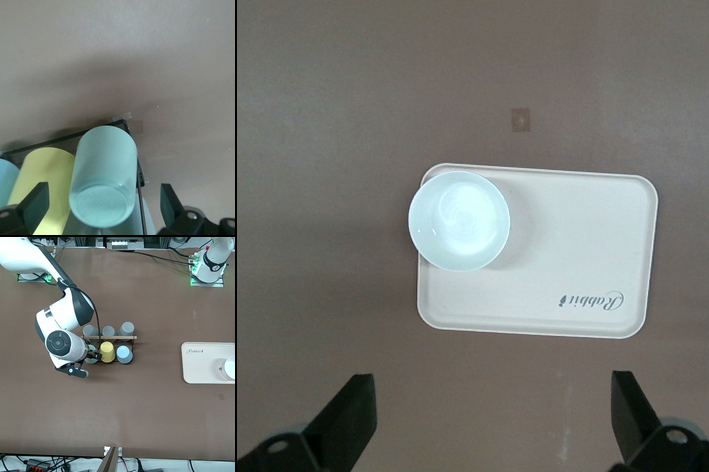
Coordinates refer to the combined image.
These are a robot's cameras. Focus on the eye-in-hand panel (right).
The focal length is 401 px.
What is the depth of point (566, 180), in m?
0.518
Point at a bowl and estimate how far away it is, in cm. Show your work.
Location: (460, 221)
Edges: (408, 221), (509, 221)
Apparent size = 509 − 408 = 101 px
True size ≈ 11.9 cm
Distance from the camera = focal length × true size / apparent size = 401 × 11.9 / 101 = 47.2 cm
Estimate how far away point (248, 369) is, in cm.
54.7
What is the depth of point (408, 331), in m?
0.543
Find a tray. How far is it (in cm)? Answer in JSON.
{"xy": [588, 261], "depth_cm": 53.2}
